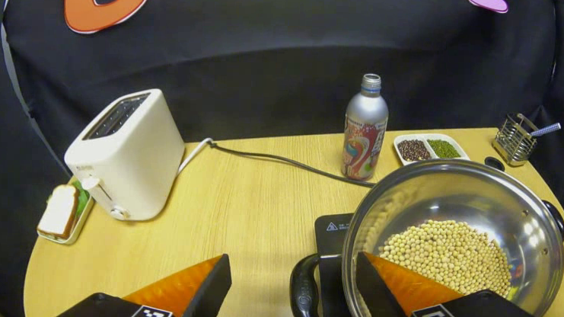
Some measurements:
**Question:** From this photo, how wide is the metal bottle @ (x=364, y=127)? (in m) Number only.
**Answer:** 0.057

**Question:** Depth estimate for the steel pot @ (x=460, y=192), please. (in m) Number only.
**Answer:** 0.239

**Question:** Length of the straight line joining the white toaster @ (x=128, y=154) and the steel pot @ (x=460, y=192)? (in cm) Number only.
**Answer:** 42.1

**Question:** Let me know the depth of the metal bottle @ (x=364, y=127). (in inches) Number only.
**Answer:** 12.2

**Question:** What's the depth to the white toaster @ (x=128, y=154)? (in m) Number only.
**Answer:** 0.268

